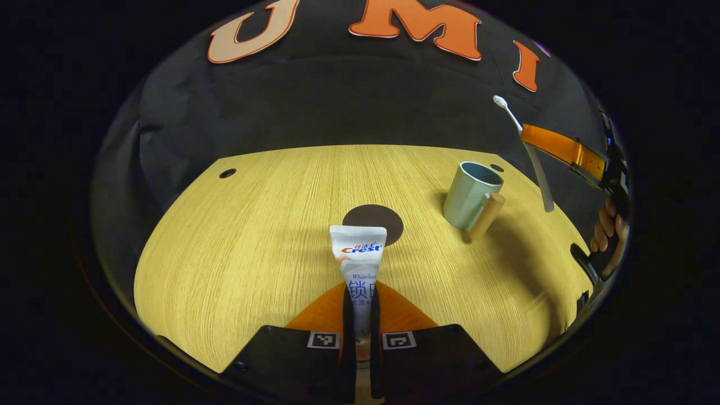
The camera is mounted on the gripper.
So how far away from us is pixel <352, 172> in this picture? 404 millimeters
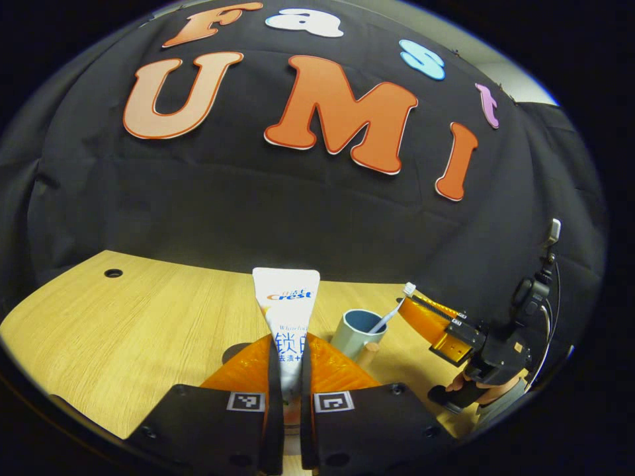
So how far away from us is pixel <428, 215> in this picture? 644 millimeters
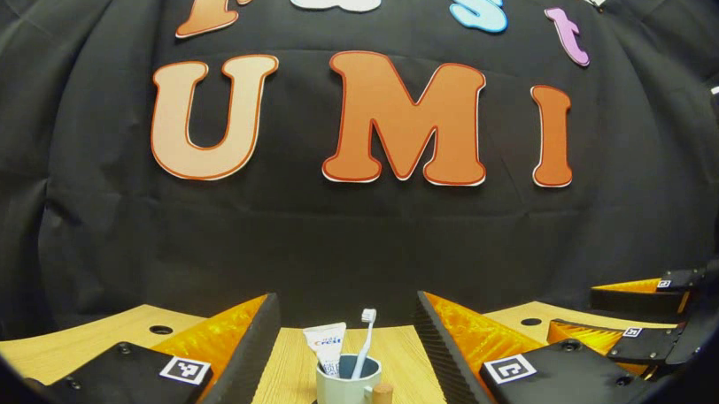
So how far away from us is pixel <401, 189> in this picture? 581 millimeters
